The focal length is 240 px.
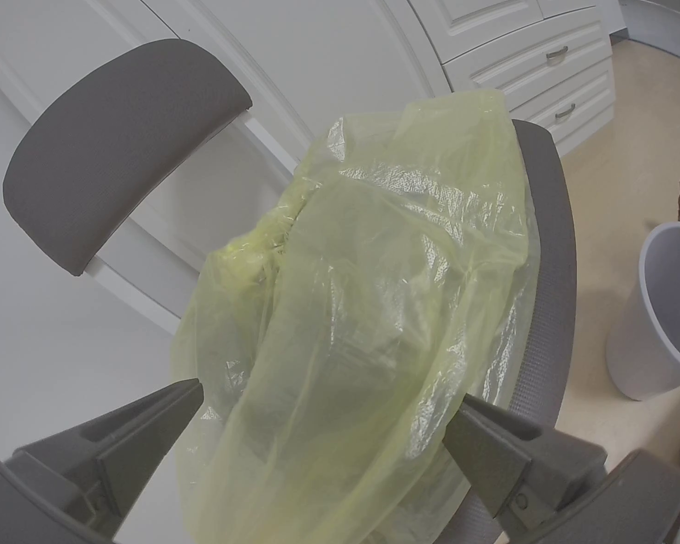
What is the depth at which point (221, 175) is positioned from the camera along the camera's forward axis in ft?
1.508

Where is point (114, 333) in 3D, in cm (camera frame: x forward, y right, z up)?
(46.6, -60.5, -17.4)

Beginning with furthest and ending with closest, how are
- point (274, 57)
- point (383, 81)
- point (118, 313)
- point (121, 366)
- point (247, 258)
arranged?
point (118, 313) > point (121, 366) > point (383, 81) > point (274, 57) > point (247, 258)

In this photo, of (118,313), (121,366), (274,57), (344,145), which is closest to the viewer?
(344,145)

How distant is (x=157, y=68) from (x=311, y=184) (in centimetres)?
31.3

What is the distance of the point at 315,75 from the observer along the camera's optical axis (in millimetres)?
376

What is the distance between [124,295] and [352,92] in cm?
53.0

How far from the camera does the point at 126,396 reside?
1.372 feet

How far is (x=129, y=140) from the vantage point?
212 millimetres

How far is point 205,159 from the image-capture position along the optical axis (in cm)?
42.7

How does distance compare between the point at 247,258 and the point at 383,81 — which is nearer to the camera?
the point at 247,258

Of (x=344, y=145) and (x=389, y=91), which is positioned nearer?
(x=344, y=145)

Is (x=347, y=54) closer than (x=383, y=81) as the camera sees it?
Yes

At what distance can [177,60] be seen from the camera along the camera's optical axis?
0.232 m

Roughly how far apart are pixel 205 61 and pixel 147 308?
39.4 centimetres

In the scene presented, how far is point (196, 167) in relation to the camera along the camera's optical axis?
433 millimetres

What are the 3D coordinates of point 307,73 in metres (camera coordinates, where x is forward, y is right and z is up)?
(0.370, -0.050, 0.378)

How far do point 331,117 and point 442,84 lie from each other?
26.4 centimetres

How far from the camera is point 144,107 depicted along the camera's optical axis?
21.6 centimetres

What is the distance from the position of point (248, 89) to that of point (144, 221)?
0.407 m

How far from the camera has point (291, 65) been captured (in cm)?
35.3

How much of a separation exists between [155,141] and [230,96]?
141 millimetres

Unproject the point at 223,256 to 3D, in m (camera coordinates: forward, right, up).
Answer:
(0.227, -0.119, 0.016)
